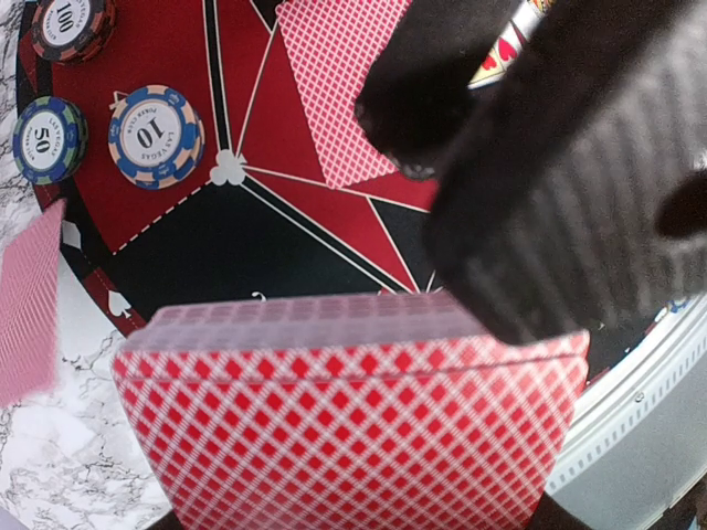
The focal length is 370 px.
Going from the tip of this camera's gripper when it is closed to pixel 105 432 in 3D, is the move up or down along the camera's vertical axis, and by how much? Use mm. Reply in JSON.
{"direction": "down", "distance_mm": 48}

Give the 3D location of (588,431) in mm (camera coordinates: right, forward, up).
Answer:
(195, 258, -135)

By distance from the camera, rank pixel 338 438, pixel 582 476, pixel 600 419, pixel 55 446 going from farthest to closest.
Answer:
pixel 582 476 > pixel 600 419 > pixel 55 446 > pixel 338 438

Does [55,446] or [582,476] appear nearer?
[55,446]

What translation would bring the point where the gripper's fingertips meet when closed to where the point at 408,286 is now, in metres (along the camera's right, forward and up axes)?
(0.022, 0.089, 0.046)

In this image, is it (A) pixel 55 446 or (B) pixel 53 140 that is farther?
(A) pixel 55 446

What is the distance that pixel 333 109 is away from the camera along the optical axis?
0.492 feet

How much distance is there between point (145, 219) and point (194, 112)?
5.5 cm

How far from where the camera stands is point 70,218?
0.466ft

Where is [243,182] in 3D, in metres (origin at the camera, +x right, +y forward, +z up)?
(-0.051, 0.154, 0.039)

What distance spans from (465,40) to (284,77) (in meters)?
0.124

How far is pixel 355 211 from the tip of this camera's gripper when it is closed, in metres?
0.109

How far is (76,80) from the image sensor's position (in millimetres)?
123

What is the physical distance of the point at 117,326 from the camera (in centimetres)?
16.3

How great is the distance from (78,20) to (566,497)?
1.644 feet

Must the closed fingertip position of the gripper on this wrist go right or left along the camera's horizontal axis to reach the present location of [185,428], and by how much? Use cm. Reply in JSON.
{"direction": "left", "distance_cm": 2.4}

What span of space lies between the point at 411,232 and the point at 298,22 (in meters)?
0.109

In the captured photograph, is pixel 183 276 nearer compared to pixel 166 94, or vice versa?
pixel 166 94

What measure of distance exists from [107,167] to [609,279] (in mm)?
184

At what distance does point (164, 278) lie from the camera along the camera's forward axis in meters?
0.160

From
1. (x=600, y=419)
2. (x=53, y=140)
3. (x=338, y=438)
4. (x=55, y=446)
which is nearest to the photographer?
(x=338, y=438)

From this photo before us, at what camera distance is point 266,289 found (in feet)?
0.560

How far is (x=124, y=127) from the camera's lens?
0.124 meters

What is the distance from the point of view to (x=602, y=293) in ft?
0.077

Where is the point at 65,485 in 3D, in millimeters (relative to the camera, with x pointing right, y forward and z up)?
(-228, 193, -165)

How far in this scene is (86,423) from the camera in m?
0.180

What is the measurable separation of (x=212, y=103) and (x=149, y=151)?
0.034 metres
